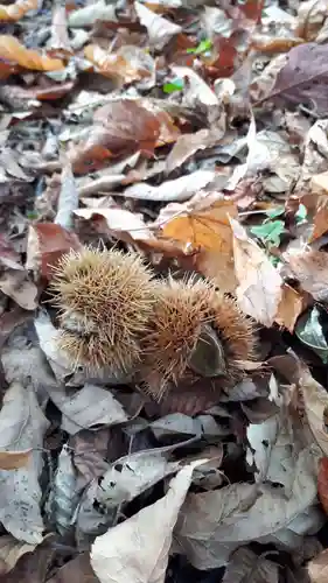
How far away does the decaying leaf near column 246, row 515 sit from the point where this was shot in cm?

approx. 42 cm

Estimate the camera's range to the cluster of burrs near column 147, row 322. Give it in cm.

approx. 43 cm

How far into the scene is the orange-brown leaf near column 207, row 237, counting from the camera in cm?

approx. 49 cm

Determine whether the dry brown leaf near column 256, row 279 is positioned at a distance of less than 80 cm from the camera. (Y/N)

Y

How far from the spiny chestnut husk near column 103, row 307 is the orange-brown leaf near column 207, row 237 in cm?

approx. 9 cm

Camera distance of the spiny chestnut husk near column 103, row 307 in cm?

approx. 42 cm

Say the depth of the spot at pixel column 276, row 82. Give it in cm.

approx. 59 cm

